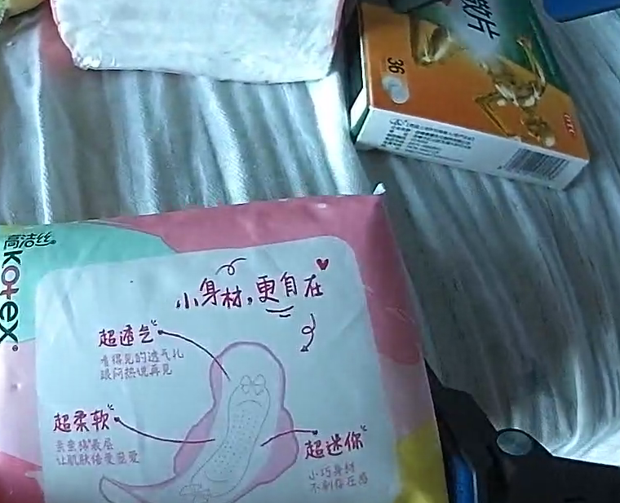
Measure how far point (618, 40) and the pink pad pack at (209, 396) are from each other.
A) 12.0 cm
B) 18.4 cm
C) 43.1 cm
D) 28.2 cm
D) 28.2 cm
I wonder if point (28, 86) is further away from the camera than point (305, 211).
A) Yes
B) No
A) Yes
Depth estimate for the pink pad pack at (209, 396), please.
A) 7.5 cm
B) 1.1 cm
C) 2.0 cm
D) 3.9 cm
A) 7.5 cm
